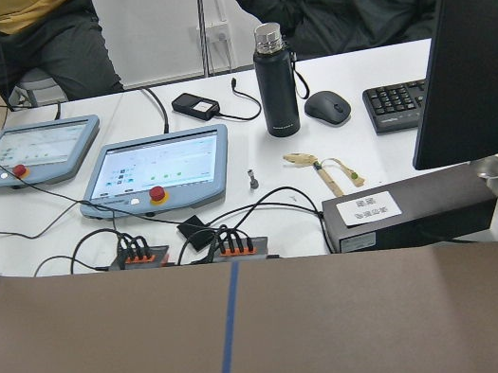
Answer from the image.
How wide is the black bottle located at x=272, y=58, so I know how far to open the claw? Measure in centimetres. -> 6.6 centimetres.
